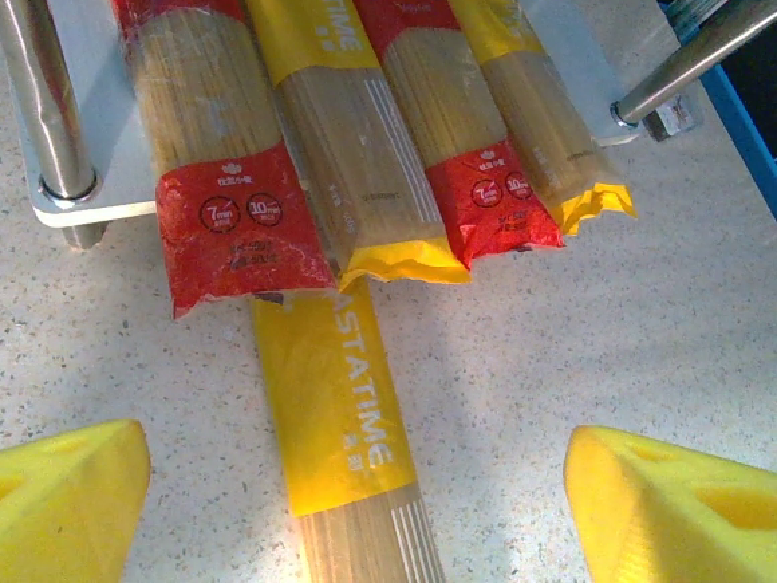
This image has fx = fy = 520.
Prompt: After mirroring the image left-to-right, would the yellow spaghetti pack located at <373, 200> sit to the right or left of the red pack located at <236, 224>?
A. right
B. left
Response: B

Prompt: Once the image is turned upside down by a half-turn rotation, is the red pack located at <236, 224> on the right or left of the yellow spaghetti pack located at <373, 200>?
A. right
B. left
Response: A

